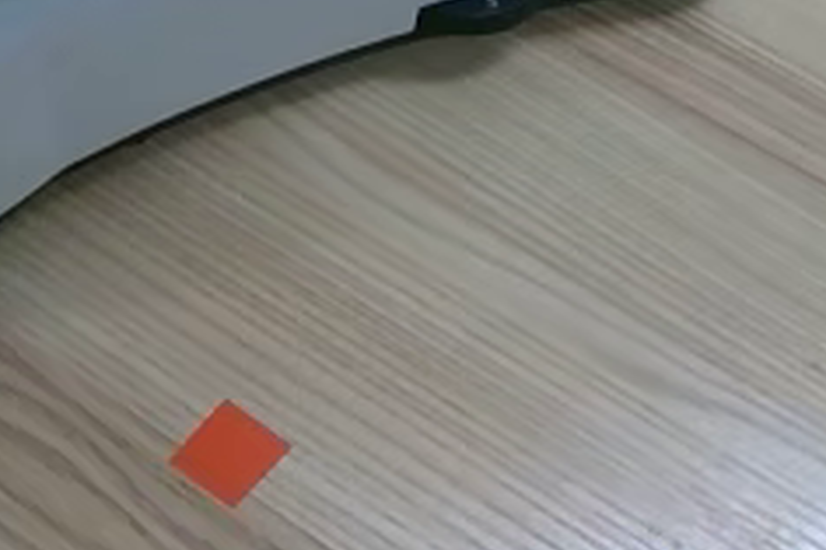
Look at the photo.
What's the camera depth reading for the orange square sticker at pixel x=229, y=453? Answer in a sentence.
It's 0.306 metres away.
